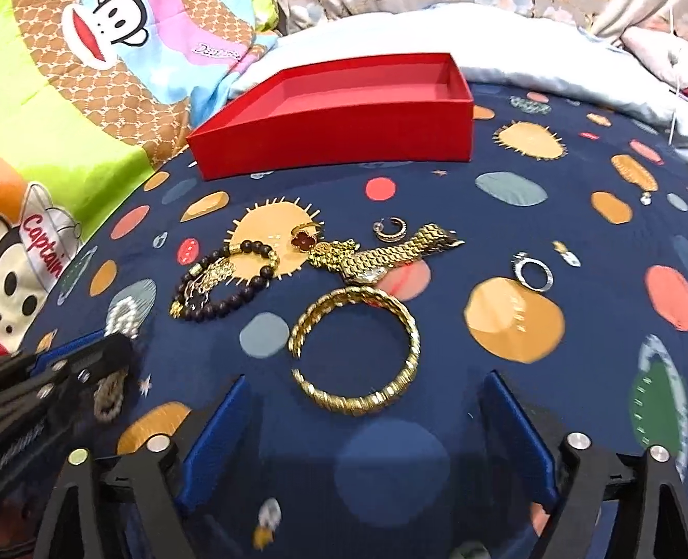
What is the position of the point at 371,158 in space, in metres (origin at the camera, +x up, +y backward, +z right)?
(0.093, -0.235, 0.020)

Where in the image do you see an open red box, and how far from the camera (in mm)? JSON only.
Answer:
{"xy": [336, 118], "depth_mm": 211}

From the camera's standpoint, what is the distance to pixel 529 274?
145 millimetres

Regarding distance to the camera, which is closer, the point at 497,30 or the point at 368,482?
the point at 368,482

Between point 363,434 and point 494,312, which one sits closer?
point 363,434

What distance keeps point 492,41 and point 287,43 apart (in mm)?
546

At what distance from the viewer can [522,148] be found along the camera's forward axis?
224mm

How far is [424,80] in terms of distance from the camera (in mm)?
366

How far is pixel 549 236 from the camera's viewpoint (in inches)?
6.20

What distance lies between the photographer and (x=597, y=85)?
11.26 inches

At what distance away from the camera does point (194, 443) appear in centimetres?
7.3

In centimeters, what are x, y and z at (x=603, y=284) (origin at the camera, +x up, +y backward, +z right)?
(-0.1, -13.0, 13.8)

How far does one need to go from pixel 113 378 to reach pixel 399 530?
158 millimetres

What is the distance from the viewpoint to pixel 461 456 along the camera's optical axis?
100 millimetres

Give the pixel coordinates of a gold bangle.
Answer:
(357, 349)

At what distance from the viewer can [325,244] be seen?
7.27 inches

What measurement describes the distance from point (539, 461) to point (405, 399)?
0.063 metres

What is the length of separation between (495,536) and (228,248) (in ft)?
0.678

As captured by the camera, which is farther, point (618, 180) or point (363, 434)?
point (618, 180)
